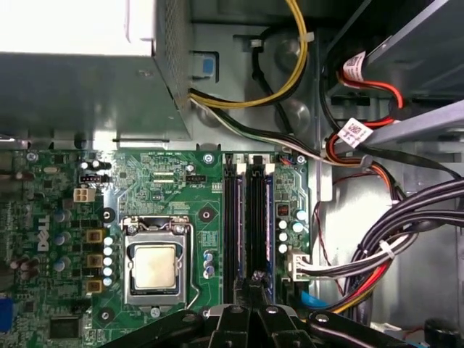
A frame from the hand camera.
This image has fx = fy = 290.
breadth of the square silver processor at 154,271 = 3.1 cm
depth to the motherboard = 21.5 cm
